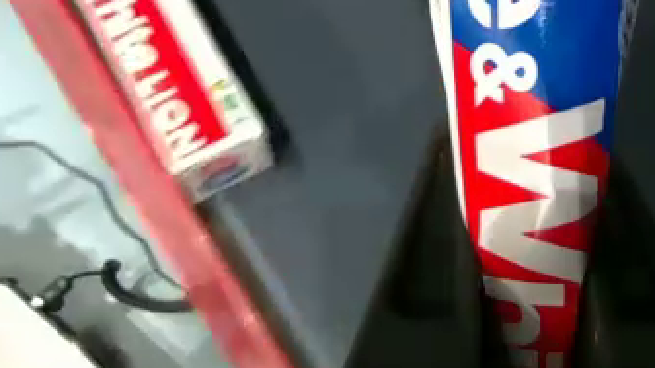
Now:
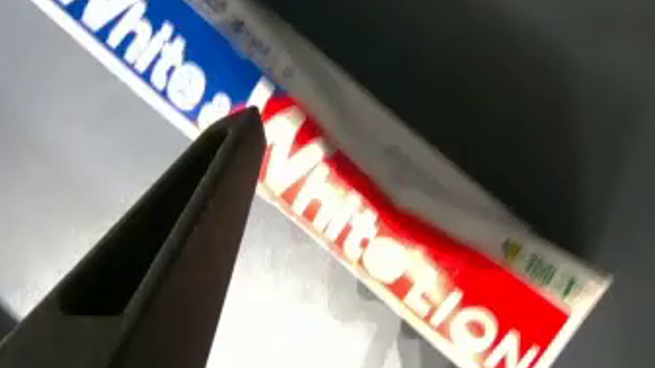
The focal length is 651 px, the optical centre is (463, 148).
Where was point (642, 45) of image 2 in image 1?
[639, 35]
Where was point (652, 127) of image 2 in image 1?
[633, 78]
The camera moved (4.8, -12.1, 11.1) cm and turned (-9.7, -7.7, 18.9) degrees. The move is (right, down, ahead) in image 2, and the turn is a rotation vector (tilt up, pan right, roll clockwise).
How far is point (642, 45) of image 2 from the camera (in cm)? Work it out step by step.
Same point in image 1: (639, 35)
Lens distortion: small
Corrected for the turn = (639, 35) rotated by (9.7, 7.7, -18.9) degrees = (677, -162)
Disparity in y = -162 - 45 = -207 px
Pixels from centre = -162 - 148 = -310 px
Depth = (focal length × move down - pixels from centre × move ahead) / disparity = (651 × (-12.1) - (-310) × 11.1) / (-207) = (-7877.1 - (-3441)) / (-207) = -4436.1 / (-207) = 21.4 cm
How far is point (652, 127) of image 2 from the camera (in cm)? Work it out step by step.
Same point in image 1: (633, 78)
Lens distortion: small
Corrected for the turn = (633, 78) rotated by (9.7, 7.7, -18.9) degrees = (684, -112)
Disparity in y = -112 - 127 = -239 px
Pixels from centre = -112 - 148 = -260 px
Depth = (focal length × move down - pixels from centre × move ahead) / disparity = (651 × (-12.1) - (-260) × 11.1) / (-239) = (-7877.1 - (-2886)) / (-239) = -4991.1 / (-239) = 20.9 cm
